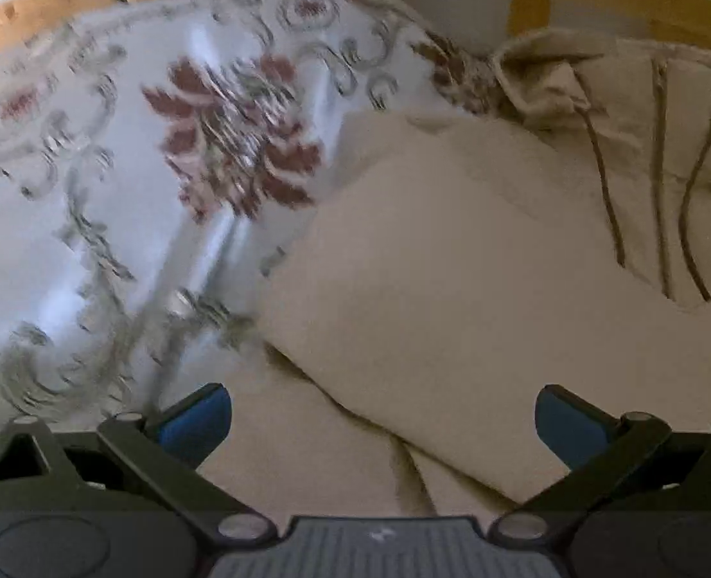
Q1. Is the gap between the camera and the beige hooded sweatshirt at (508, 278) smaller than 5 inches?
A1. no

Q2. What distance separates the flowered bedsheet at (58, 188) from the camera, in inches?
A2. That's 10.3 inches.

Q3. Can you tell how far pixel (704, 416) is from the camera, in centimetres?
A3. Around 21.7 centimetres.

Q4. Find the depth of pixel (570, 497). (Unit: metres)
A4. Looks like 0.065 metres.

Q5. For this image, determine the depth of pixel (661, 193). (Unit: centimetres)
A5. 31.9 centimetres or so.

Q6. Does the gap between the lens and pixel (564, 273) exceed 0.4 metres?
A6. no

